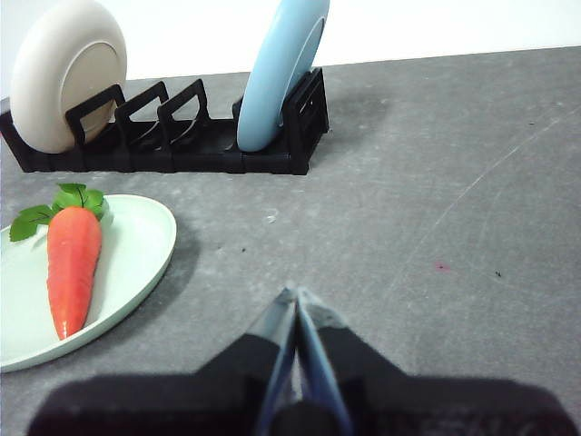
Which one is more in the foreground, the point at 41,113 or the point at 335,203? Tell me briefly.
Answer: The point at 335,203, I think.
What is the depth value of the point at 500,302 (cm)? No need to be exact. Tell me briefly.
Answer: Looks like 26 cm.
Quick one: the point at 204,263 or the point at 103,21, which is farther out from the camera? Answer in a sentence.
Answer: The point at 103,21 is the more distant one.
